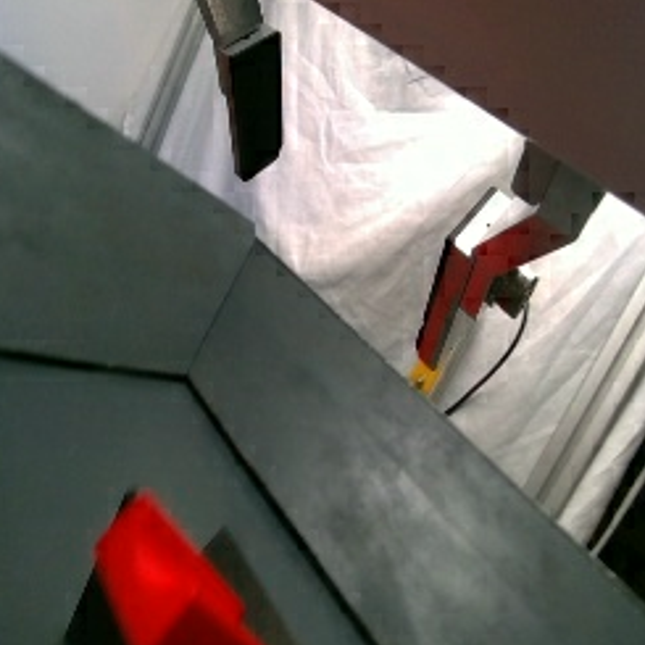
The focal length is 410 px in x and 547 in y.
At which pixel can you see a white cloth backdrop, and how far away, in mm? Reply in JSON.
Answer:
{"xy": [377, 167], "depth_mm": 675}

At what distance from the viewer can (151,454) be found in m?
0.374

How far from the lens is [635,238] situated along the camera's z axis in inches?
19.91

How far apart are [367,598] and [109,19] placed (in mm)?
972

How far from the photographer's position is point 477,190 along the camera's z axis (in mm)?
588

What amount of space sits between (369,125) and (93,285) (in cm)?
48.4

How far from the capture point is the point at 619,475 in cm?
45.4

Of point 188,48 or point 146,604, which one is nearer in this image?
point 146,604

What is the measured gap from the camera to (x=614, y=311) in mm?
508

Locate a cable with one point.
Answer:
(512,351)

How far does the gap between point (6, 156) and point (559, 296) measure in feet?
2.044

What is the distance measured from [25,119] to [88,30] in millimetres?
604

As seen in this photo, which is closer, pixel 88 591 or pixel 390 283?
pixel 88 591

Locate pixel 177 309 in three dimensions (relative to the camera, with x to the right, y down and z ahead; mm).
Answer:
(-180, -12, 508)

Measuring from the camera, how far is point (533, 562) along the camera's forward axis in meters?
0.404

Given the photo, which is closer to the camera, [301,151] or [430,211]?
[430,211]

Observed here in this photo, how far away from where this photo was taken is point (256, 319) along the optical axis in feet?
1.841

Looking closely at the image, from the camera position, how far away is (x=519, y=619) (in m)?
0.377

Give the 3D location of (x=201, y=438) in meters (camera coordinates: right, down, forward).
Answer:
(-0.133, 0.095, 0.447)
